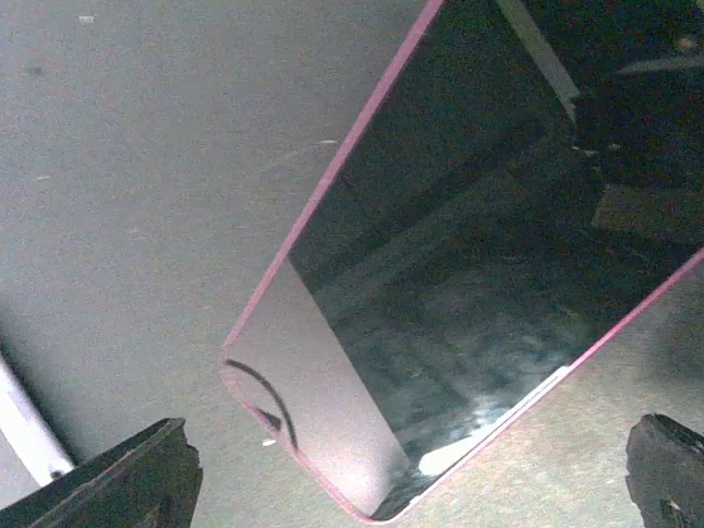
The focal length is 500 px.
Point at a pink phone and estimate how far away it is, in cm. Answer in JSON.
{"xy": [557, 144], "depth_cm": 10.2}
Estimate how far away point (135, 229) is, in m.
0.160
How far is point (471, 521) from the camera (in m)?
0.137
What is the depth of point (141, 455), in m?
0.076
